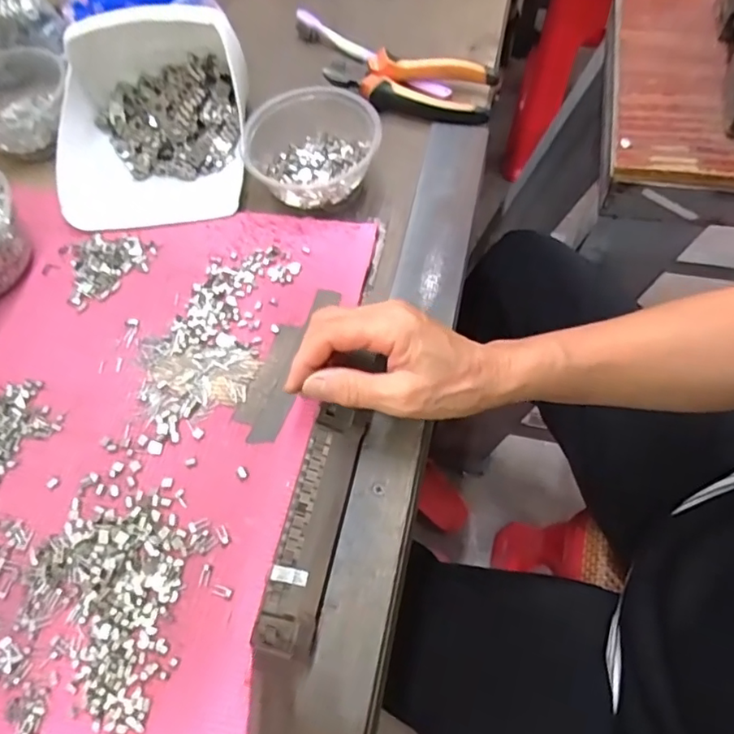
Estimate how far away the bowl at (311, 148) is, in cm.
45.9
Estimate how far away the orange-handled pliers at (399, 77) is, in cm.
50.5
